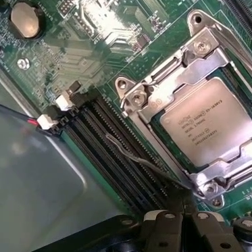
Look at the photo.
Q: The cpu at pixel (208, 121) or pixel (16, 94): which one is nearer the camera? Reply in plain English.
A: The cpu at pixel (208, 121) is in front.
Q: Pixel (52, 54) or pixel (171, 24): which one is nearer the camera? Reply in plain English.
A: Pixel (171, 24) is in front.
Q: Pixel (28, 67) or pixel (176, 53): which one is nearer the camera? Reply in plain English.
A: Pixel (176, 53) is in front.
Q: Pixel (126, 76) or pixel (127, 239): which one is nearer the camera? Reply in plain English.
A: Pixel (127, 239) is in front.
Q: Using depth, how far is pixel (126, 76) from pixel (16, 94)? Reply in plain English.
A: That's roughly 3.2in.
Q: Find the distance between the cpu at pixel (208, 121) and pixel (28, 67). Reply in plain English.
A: Close to 4.8in.
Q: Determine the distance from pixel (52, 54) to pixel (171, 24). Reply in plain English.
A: Roughly 3.1in in a straight line.
